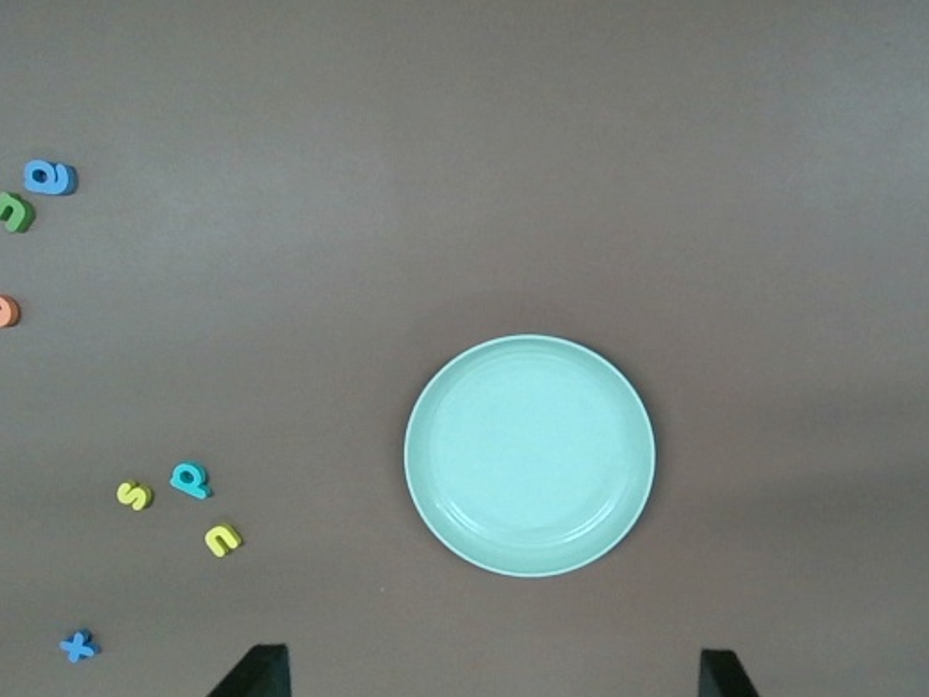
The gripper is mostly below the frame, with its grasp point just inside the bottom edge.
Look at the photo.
The straight-line distance between the gripper tips and the green plate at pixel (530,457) is 0.407m.
